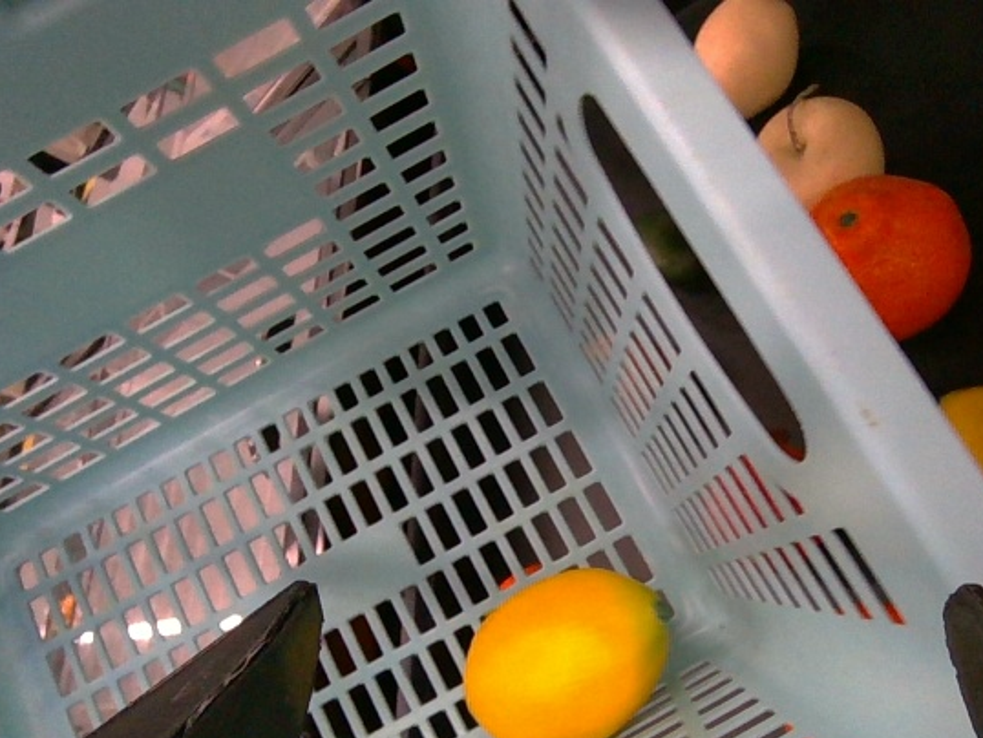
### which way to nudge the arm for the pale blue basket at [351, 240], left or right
Left for the pale blue basket at [351, 240].

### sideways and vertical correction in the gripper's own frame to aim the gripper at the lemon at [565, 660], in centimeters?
You'd move 0.9 cm left and 13.2 cm down.

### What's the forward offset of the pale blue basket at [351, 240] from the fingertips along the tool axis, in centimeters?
22.1 cm more.

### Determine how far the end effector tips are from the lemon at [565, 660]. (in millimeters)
177 mm away.

